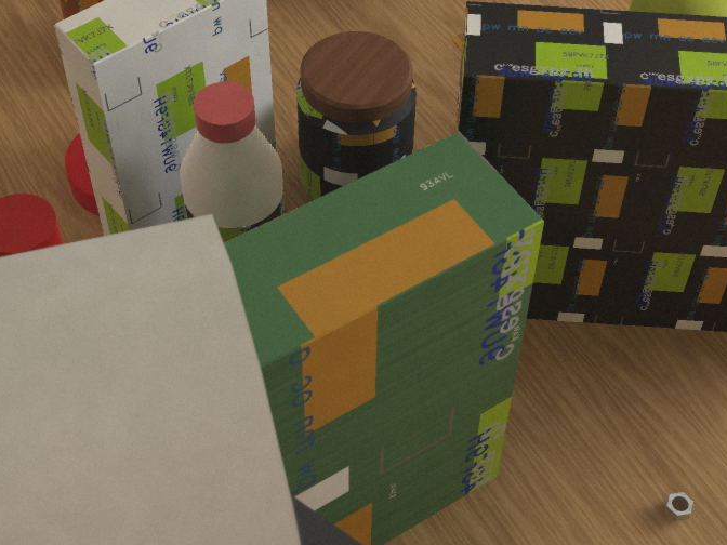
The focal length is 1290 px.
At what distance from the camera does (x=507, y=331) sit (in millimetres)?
579

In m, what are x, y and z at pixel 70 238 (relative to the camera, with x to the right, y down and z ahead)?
(-0.179, -0.021, 0.796)

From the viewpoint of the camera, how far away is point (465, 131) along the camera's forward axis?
2.101ft

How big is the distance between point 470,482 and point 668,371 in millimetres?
143

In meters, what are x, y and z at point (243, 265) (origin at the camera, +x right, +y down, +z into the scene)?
(-0.047, -0.003, 0.511)

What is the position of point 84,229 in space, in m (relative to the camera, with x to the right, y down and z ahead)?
(-0.171, -0.026, 0.800)

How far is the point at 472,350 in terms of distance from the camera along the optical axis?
0.57 meters

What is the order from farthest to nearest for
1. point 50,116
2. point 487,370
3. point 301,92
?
point 50,116 → point 301,92 → point 487,370

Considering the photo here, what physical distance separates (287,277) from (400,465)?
0.15m

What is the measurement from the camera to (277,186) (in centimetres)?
67.7

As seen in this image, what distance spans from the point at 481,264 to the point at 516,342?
82 mm

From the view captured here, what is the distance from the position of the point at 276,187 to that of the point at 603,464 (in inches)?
9.13

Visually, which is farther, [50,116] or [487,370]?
[50,116]

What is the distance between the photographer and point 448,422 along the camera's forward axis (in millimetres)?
611

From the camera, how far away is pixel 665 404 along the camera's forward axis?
2.382 ft

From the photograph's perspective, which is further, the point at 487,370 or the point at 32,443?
the point at 487,370

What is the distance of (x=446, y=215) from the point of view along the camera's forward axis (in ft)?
1.73

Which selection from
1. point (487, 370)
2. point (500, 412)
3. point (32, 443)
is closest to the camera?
point (32, 443)

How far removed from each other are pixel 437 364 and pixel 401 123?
0.758 ft

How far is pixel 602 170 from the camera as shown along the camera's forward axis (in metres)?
0.66

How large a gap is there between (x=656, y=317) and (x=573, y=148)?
152mm

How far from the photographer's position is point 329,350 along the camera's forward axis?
501 millimetres
